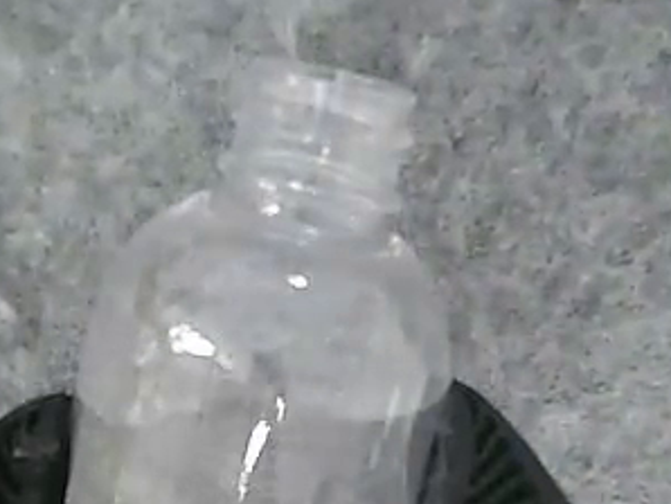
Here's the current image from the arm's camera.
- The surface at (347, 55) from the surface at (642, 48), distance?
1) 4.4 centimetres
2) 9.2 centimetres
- 1
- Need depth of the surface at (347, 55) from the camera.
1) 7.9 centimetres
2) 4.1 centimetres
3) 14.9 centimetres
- 3
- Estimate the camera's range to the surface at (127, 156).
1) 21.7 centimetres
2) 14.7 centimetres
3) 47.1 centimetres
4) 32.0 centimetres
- 2
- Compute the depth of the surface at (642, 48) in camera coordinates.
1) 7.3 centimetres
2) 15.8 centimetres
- 2
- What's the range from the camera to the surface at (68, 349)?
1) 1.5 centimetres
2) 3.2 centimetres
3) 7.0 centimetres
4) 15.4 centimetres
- 4
